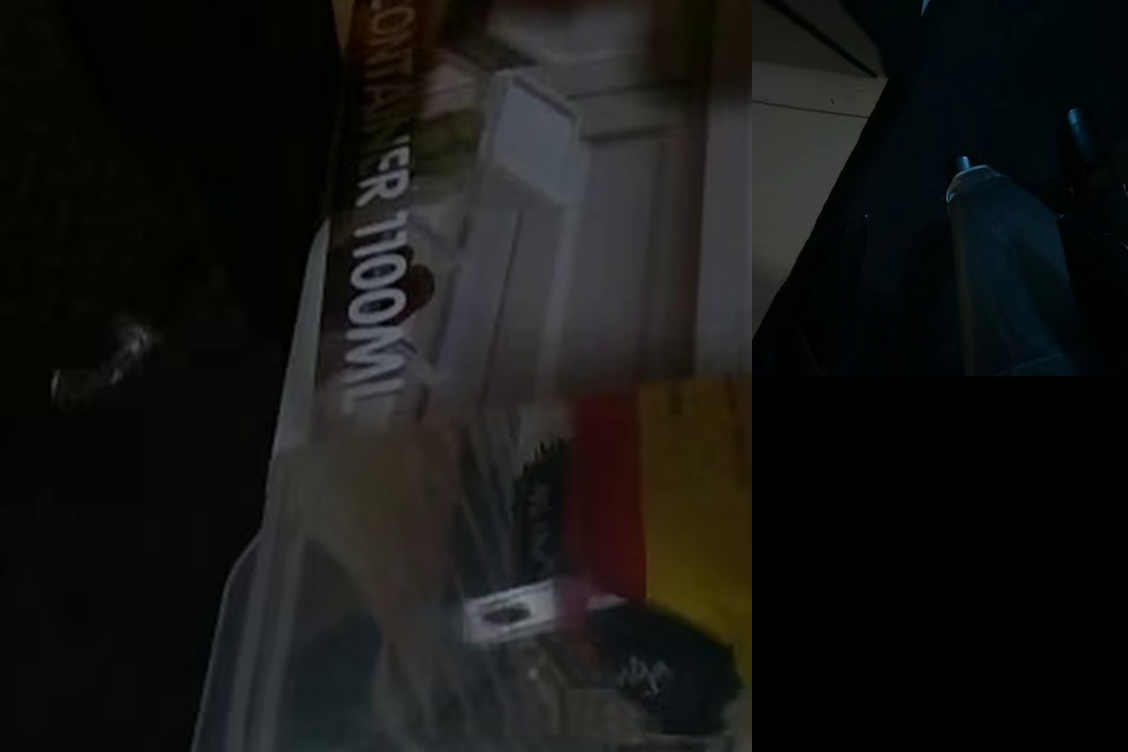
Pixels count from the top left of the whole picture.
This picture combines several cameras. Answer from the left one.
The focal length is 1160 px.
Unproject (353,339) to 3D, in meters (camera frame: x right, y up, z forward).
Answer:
(-0.001, 0.003, 0.083)

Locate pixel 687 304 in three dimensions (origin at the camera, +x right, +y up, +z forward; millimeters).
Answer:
(20, 5, 75)

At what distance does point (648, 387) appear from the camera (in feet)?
0.238

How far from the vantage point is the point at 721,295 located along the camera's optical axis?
75 mm

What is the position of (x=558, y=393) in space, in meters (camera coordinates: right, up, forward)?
(0.012, -0.001, 0.074)

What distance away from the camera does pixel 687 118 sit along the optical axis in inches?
3.30

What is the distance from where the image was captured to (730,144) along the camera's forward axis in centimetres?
8.1

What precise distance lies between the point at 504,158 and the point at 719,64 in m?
0.018

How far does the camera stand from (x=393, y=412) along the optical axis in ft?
0.259

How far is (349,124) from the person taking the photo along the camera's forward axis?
0.308 feet

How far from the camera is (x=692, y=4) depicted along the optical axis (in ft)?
0.299

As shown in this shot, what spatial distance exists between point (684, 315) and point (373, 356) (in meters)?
0.022

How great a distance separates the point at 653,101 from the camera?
86 millimetres

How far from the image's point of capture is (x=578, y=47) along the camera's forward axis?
0.092 meters
